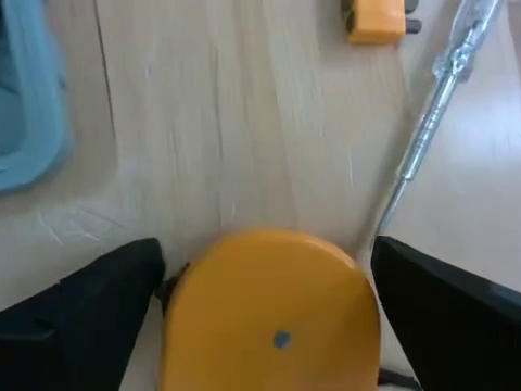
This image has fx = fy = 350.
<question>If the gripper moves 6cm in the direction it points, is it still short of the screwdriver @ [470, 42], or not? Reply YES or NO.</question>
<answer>NO.</answer>
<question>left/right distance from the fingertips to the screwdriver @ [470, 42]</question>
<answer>7.1cm to the right.</answer>
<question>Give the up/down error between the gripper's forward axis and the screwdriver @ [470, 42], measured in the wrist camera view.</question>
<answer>6.2cm up.</answer>
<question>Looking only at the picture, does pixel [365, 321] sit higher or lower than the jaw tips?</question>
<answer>Lower.</answer>
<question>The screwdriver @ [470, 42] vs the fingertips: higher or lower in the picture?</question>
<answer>Higher.</answer>
